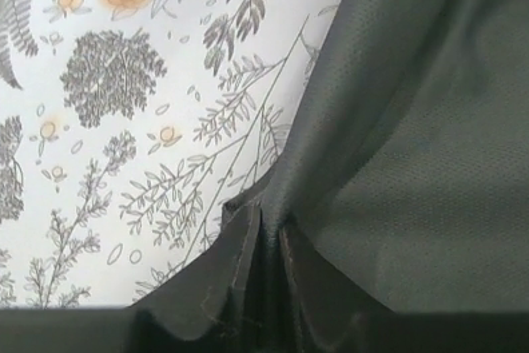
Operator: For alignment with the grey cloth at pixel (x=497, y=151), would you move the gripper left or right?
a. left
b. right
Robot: b.
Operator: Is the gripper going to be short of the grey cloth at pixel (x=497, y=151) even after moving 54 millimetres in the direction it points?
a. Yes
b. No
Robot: b.
